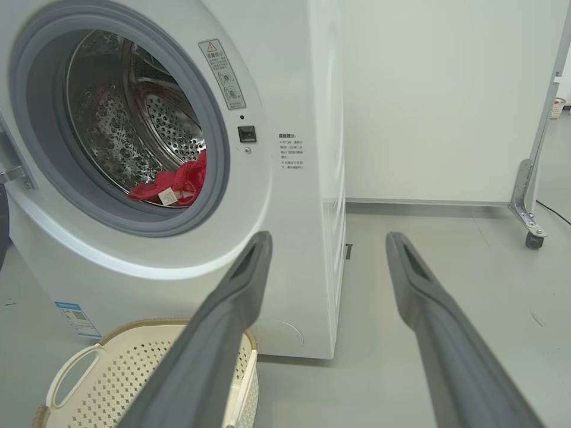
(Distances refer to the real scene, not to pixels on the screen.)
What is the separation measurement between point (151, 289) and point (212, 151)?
0.28m

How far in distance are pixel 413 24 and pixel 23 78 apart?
2.592ft

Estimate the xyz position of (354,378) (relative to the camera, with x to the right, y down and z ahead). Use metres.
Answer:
(0.126, 0.303, 0.528)

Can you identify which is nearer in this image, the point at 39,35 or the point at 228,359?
the point at 228,359

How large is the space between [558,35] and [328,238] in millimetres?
797

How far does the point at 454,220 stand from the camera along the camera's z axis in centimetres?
95.4

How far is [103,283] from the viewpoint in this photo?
0.54 meters

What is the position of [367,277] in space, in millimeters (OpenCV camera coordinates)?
(214, 169, 757)

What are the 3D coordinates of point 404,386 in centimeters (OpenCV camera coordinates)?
(21.1, 30.8, 50.3)

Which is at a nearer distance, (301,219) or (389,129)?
(301,219)

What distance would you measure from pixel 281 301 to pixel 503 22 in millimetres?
833

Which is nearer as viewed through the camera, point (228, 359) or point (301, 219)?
point (228, 359)

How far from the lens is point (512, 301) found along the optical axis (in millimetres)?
636

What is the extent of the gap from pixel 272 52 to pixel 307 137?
0.09 metres

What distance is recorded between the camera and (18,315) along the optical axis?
78.7 centimetres

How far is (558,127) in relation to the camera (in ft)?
5.80

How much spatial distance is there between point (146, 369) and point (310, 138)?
51.8 cm

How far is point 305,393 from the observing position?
51.7 centimetres

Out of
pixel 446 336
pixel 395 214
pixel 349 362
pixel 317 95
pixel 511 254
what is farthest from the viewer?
pixel 395 214

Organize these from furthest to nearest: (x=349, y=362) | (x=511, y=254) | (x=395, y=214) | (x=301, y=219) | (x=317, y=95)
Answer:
(x=395, y=214), (x=511, y=254), (x=349, y=362), (x=301, y=219), (x=317, y=95)

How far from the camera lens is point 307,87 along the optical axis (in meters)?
0.31

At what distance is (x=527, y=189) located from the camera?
848mm

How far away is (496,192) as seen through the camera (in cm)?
87.7
